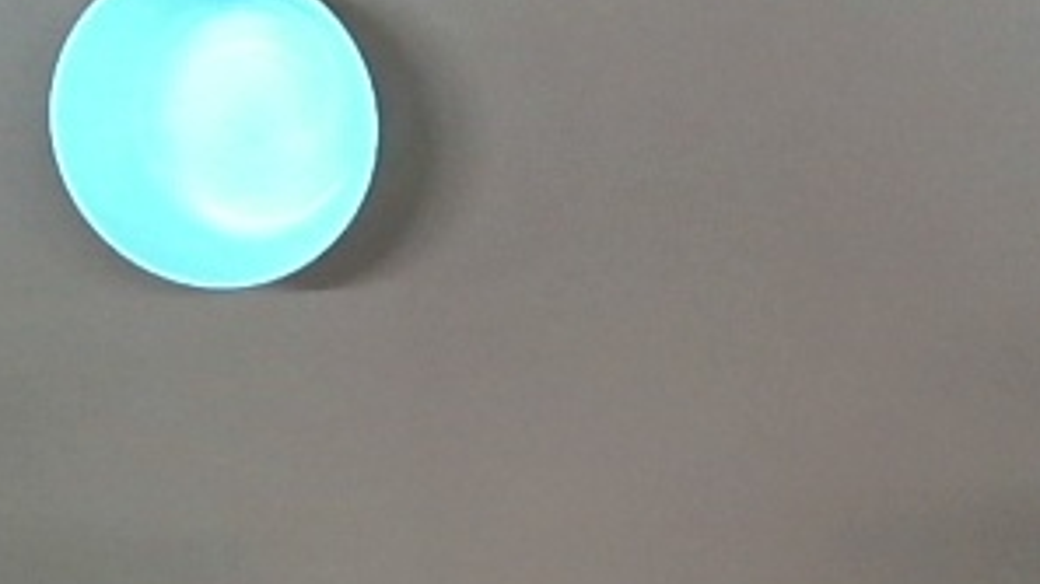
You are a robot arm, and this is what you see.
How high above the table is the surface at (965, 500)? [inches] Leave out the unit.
0.0
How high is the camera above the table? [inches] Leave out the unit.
20.7
